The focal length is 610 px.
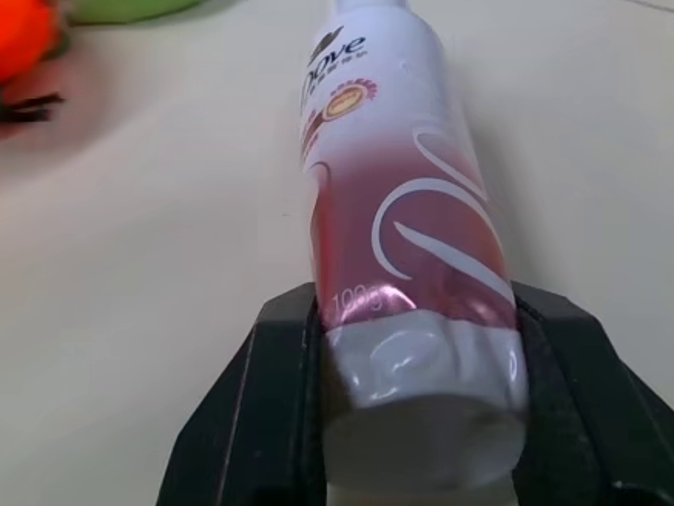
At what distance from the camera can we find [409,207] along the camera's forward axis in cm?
8.9

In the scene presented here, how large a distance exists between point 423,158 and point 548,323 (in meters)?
0.037

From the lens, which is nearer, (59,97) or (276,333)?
(276,333)

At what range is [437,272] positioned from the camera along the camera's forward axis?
0.262 ft

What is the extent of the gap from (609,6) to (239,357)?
251mm

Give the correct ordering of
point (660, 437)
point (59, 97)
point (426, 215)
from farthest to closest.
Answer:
point (59, 97) → point (426, 215) → point (660, 437)

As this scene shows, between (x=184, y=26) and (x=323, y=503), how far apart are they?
230mm

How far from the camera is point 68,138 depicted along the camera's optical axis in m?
0.191

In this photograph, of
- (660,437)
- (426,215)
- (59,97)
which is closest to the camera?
(660,437)

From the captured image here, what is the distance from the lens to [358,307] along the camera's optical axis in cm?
7.9

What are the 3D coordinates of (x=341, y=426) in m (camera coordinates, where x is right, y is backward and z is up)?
(0.001, -0.073, -0.021)

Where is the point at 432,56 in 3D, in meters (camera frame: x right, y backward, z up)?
(0.023, -0.144, 0.047)

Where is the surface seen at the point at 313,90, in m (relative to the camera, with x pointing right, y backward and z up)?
(-0.005, -0.138, 0.037)

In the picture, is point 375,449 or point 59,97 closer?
point 375,449

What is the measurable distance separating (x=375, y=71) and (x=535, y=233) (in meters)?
0.057

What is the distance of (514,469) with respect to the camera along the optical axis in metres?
0.081

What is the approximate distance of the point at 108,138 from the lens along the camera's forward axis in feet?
0.622

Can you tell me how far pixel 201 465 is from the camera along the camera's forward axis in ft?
0.201

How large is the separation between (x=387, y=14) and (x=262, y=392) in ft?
0.374

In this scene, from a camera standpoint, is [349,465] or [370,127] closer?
[349,465]

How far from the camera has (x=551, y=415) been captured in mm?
68

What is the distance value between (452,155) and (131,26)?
0.198 metres

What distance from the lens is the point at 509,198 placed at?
6.29 inches
